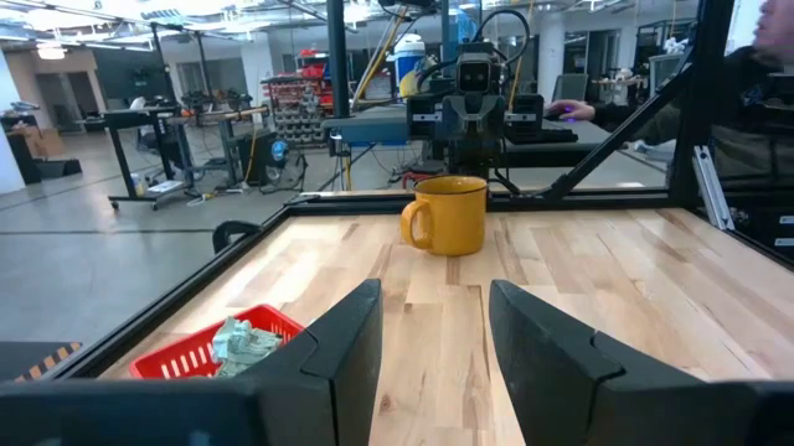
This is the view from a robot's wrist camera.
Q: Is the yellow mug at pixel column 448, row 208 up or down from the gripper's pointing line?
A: down
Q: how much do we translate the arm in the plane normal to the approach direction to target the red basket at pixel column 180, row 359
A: left: 19.8 centimeters, down: 16.7 centimeters
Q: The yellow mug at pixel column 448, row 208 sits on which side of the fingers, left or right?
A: right
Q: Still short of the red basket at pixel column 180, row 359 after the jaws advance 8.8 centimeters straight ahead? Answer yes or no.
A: yes
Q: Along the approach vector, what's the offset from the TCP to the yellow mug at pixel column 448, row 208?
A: around 43.1 centimeters
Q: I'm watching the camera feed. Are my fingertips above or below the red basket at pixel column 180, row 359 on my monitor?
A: above
